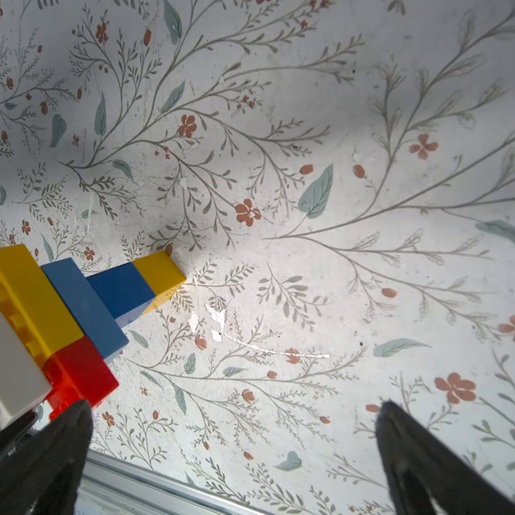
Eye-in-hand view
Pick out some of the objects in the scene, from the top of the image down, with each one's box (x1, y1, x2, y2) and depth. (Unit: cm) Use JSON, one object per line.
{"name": "yellow toy brick", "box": [133, 251, 185, 316], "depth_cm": 23.1}
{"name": "blue toy brick", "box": [41, 258, 128, 364], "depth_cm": 17.1}
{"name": "blue toy brick", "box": [87, 262, 155, 327], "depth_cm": 20.0}
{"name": "red toy brick", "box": [43, 336, 119, 421], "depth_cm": 14.8}

